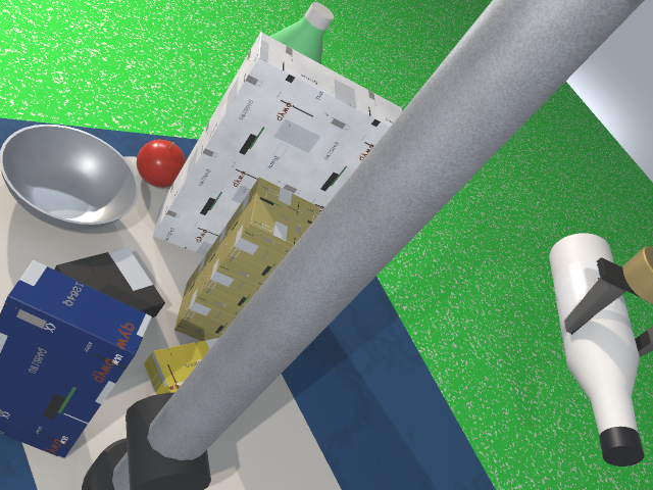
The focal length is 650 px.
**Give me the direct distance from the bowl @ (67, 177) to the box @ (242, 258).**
I get 0.285 meters.

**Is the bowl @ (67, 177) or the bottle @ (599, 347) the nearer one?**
It looks like the bottle is nearer.

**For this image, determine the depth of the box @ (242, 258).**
Maybe 0.666 meters.

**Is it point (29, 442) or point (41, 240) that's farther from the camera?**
It would be point (41, 240).

